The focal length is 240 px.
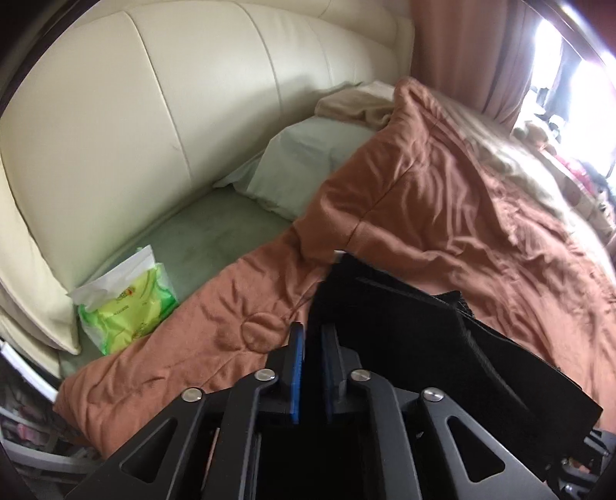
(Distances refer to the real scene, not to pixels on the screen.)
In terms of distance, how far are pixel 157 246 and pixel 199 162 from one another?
0.144 meters

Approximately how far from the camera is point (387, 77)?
2.413 ft

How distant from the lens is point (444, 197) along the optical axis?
1.069ft

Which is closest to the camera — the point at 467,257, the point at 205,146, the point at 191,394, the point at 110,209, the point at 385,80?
the point at 191,394

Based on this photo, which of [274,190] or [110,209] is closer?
[110,209]

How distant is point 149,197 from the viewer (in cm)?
25.6

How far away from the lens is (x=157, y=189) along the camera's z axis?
0.261 metres

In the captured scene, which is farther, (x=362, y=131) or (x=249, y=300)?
(x=362, y=131)

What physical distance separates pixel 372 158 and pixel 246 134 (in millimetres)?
214

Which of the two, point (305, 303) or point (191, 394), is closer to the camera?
point (191, 394)

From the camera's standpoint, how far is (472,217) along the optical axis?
358mm

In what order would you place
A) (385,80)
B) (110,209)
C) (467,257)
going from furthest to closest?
(385,80) → (467,257) → (110,209)

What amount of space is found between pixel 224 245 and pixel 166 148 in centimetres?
16.7

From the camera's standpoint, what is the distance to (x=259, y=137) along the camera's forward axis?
1.220ft

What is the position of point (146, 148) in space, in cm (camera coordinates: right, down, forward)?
(-20.5, -14.7, 21.6)

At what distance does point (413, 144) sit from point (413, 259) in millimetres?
187

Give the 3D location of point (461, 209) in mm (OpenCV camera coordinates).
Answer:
(267, -98, 346)

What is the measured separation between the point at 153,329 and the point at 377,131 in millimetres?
429

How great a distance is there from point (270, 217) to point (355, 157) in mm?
166

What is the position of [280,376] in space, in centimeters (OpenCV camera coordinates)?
(-1.0, 4.0, 7.7)

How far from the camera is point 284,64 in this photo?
0.328 metres

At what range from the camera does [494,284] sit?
316 mm

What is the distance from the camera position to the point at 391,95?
1.448ft
